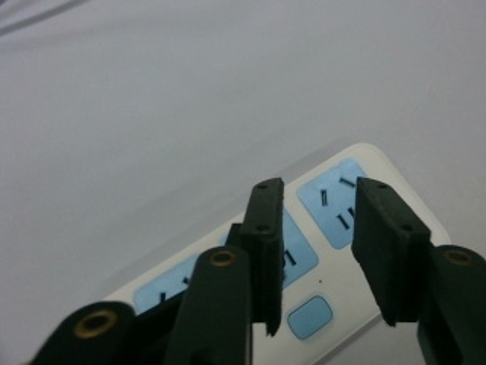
| the small blue button camera depth | 5 inches |
